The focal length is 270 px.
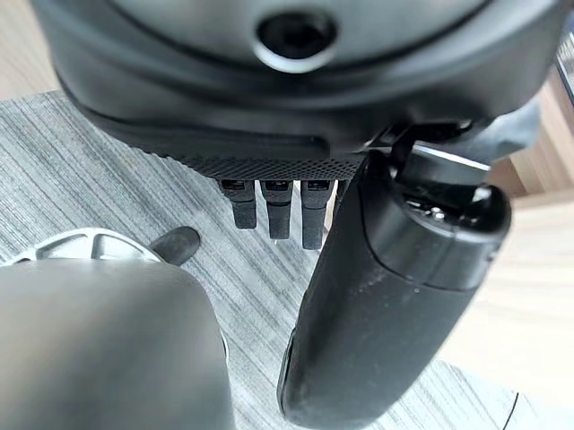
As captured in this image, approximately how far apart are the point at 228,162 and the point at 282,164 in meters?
0.018

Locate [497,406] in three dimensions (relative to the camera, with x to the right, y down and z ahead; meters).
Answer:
(0.609, 0.556, 0.837)

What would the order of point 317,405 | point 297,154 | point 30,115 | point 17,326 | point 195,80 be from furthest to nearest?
1. point 30,115
2. point 17,326
3. point 317,405
4. point 297,154
5. point 195,80

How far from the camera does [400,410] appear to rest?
0.712 meters

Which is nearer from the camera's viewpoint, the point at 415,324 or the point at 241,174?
the point at 415,324

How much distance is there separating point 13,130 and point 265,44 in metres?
0.628

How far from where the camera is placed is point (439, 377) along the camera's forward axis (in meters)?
0.759

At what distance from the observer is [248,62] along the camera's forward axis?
47 millimetres

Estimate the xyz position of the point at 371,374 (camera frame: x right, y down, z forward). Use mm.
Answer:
(20, 40, 75)

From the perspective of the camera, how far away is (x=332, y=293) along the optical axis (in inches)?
2.75

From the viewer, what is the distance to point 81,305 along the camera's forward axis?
0.143 meters

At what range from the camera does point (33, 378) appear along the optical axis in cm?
10.1

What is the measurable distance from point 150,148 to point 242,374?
1.959 ft

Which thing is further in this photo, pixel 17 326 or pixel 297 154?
pixel 17 326

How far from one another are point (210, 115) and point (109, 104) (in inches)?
0.78

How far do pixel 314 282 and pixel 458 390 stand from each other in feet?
3.120

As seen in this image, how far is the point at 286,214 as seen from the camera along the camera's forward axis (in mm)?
185

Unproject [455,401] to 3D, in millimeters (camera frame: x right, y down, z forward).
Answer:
(443, 501, 778)

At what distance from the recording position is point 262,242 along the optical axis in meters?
0.589

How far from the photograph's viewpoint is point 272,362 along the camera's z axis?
58.8 centimetres

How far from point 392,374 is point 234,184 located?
0.099 m

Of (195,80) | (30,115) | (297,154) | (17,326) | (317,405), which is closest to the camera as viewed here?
(195,80)
